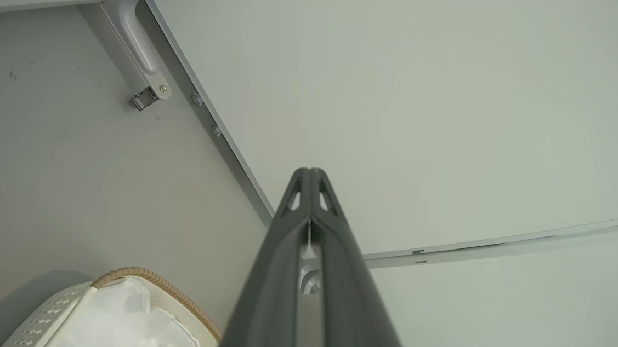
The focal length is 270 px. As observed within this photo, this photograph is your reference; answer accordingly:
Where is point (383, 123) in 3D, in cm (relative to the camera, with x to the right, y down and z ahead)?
(17.0, -11.6, 61.5)

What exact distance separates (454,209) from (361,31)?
1.794 ft

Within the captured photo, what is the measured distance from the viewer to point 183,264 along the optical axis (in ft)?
1.850

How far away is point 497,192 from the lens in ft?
2.303

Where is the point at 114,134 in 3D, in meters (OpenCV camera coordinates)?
(-0.365, -0.072, 0.483)

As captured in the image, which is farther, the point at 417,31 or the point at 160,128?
the point at 160,128

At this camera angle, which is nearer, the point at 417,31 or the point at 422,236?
the point at 417,31

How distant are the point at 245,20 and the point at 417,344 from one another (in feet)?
4.777

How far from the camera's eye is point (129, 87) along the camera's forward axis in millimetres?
527

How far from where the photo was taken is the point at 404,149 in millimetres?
654

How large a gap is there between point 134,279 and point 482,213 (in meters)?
0.821

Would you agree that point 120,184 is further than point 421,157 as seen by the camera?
No

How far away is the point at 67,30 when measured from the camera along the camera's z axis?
0.431m

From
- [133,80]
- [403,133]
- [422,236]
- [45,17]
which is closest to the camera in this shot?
[45,17]

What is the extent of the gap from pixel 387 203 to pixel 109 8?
754 millimetres

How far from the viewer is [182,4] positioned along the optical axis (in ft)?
1.630

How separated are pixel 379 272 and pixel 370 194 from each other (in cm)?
37.6

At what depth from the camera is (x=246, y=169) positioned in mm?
746

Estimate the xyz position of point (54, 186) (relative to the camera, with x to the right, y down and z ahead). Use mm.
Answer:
(-381, 20, 378)

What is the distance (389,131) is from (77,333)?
25.68 inches

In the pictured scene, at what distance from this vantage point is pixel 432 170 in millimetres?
682

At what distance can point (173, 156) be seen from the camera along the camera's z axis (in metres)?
0.603

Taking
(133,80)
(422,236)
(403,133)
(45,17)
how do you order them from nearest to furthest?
(45,17), (133,80), (403,133), (422,236)
